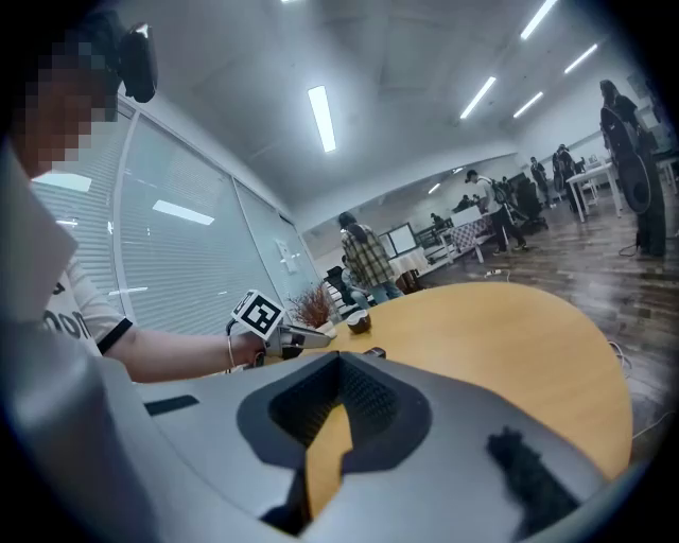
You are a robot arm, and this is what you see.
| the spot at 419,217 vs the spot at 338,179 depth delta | 2.9 feet. |
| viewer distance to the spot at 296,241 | 9.7 feet. |
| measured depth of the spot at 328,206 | 11.0 feet. |
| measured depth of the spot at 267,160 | 7.3 feet. |
